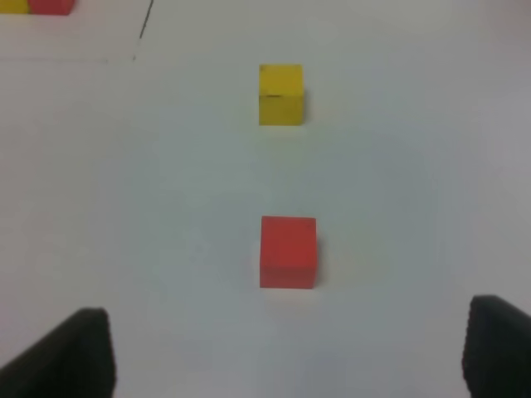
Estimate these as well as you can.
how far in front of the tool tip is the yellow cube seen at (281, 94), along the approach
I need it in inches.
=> 13.8 in
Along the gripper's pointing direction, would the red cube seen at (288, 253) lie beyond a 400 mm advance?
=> No
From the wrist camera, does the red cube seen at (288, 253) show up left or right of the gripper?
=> Right
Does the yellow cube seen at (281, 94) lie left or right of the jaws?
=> Right
